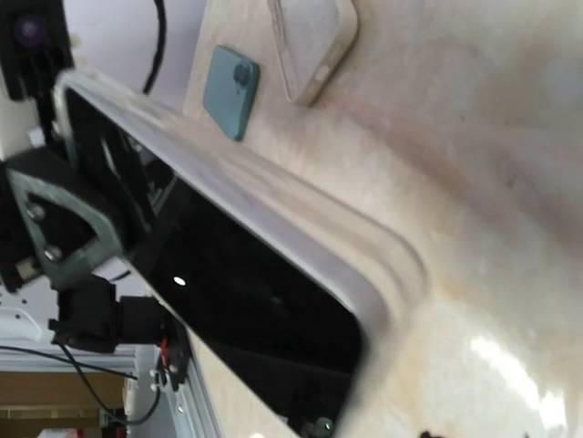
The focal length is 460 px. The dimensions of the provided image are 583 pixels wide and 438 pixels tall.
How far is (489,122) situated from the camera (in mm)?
160

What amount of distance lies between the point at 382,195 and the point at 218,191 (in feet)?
0.413

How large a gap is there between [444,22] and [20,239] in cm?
22.1

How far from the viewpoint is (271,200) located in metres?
0.105

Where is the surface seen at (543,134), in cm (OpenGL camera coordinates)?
(8.4, 2.8, -13.9)

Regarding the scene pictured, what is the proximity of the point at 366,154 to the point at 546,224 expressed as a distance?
109 millimetres

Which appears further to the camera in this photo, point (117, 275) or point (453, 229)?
point (117, 275)

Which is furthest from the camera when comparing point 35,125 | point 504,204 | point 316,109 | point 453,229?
point 316,109

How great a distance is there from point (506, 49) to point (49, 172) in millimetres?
184

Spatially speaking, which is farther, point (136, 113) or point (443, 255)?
point (443, 255)

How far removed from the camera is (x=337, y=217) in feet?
0.349

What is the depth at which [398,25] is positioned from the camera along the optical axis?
0.214 metres

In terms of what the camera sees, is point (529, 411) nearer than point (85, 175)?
Yes

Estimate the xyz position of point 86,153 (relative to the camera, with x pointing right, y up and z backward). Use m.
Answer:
(-0.074, 0.024, -0.164)

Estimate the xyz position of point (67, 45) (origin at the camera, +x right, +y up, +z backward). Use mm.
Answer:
(-101, 80, -194)

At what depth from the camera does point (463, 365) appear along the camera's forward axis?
0.162m

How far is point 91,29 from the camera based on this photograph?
599mm

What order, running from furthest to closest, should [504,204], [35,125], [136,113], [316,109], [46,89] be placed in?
[316,109]
[35,125]
[46,89]
[504,204]
[136,113]

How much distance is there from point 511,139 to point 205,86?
0.413 m

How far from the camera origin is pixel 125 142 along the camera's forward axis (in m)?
0.147

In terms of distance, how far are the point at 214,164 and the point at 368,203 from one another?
127 mm

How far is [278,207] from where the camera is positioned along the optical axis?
103 millimetres

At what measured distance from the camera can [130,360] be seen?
2.773 feet
